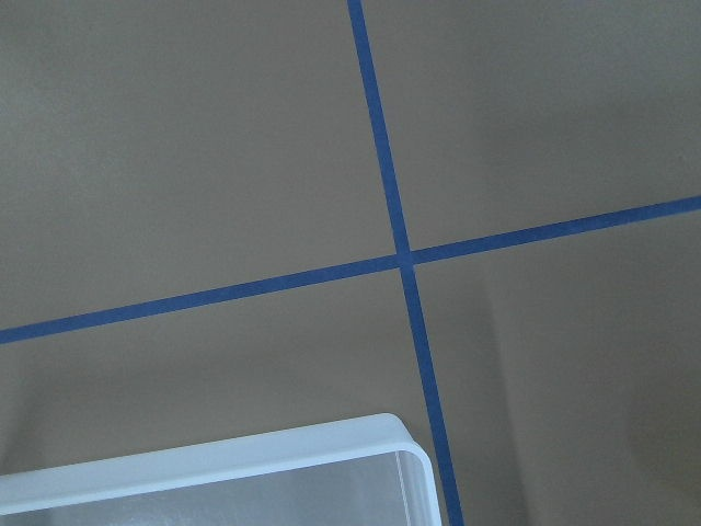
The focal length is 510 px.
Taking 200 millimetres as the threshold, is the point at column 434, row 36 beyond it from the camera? Yes
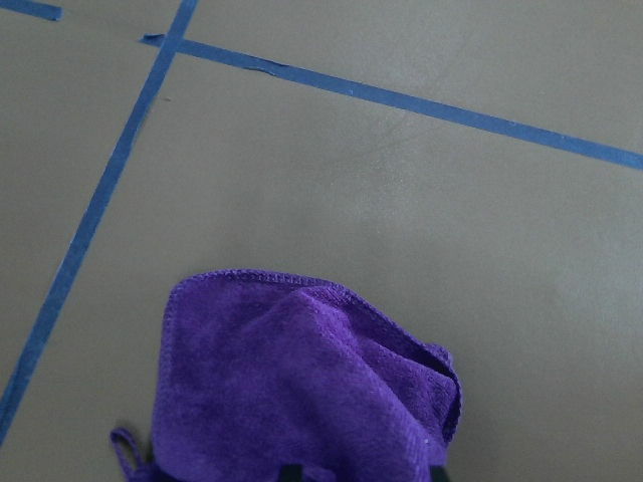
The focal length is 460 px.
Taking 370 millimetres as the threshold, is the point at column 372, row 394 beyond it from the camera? No
